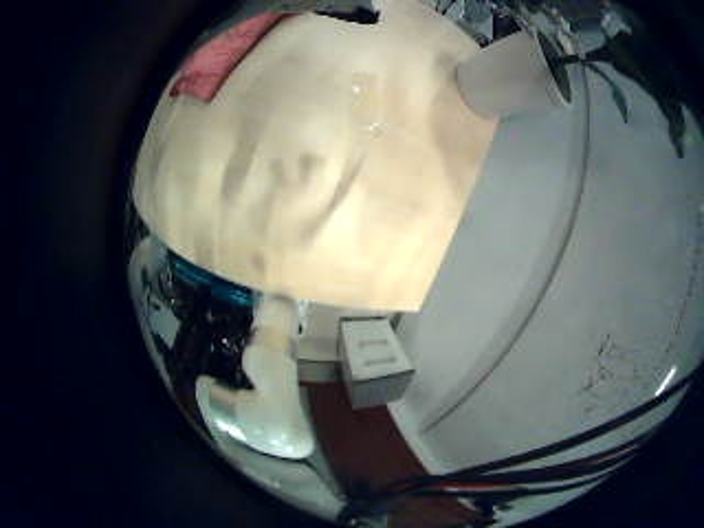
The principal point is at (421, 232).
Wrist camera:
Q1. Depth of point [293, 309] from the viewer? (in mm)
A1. 257 mm

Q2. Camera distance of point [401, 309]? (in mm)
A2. 405 mm

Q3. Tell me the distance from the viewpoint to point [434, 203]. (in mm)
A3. 361 mm

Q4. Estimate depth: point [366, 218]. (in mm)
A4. 299 mm

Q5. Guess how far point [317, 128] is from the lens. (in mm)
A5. 211 mm

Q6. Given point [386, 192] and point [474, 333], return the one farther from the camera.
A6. point [474, 333]

